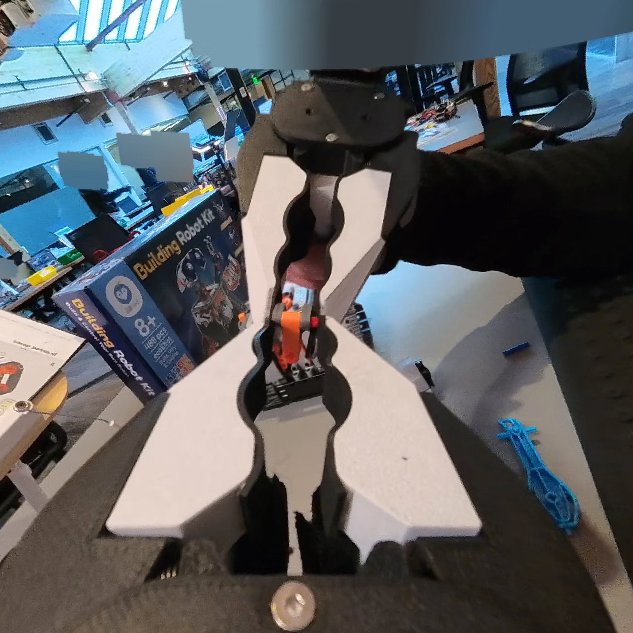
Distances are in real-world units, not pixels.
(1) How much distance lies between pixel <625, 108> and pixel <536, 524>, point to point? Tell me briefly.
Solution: Estimated: 3.949 meters.
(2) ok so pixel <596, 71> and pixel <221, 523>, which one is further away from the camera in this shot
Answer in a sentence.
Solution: I'd go with pixel <596, 71>.
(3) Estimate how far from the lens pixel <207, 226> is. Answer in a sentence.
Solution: The depth is 0.551 meters.
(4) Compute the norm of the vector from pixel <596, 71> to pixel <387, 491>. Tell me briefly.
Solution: About 5.388 meters.
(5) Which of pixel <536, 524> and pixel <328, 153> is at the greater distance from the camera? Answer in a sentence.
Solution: Pixel <328, 153> sits farther back.
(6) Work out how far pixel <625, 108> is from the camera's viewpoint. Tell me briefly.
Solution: Maybe 2.961 meters.
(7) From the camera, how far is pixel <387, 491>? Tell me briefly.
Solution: Estimated at 0.066 meters.
